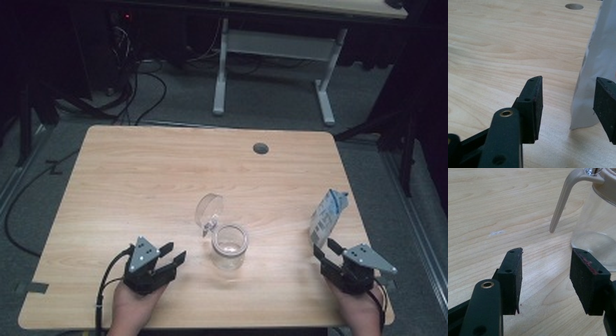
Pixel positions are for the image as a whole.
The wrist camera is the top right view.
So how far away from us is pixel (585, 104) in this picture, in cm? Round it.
About 11 cm.
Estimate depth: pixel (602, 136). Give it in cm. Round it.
14 cm or so.
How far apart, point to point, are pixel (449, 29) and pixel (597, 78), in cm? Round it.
They're about 33 cm apart.
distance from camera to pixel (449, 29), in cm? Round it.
Pixel (449, 29) sits about 33 cm away.
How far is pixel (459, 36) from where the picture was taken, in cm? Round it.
30 cm, roughly.
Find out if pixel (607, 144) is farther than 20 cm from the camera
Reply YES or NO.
NO.
